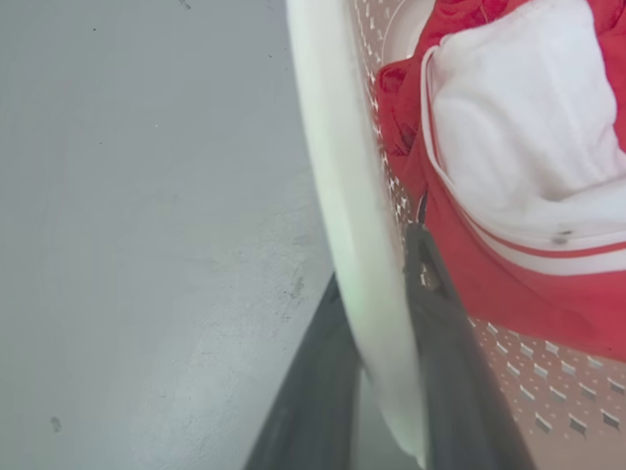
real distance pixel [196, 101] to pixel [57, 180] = 15 centimeters.
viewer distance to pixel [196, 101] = 42 centimeters.
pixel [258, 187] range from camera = 41 centimeters.
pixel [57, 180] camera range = 45 centimeters.
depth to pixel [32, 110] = 45 centimeters.
